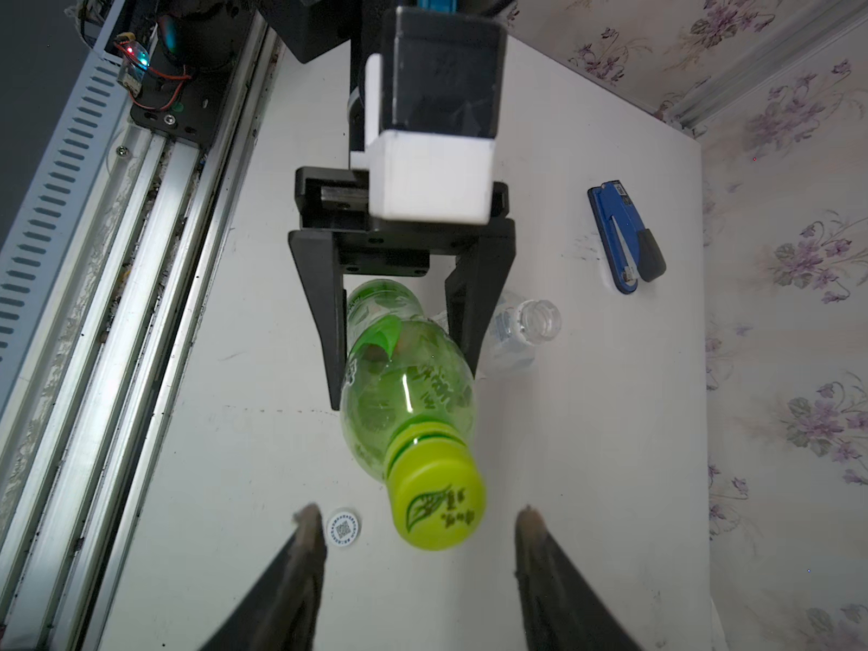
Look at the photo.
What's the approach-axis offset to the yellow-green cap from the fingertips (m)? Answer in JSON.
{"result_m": 0.008}
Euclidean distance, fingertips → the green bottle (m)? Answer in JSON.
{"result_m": 0.041}
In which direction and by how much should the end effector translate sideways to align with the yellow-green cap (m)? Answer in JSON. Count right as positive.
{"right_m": 0.005}
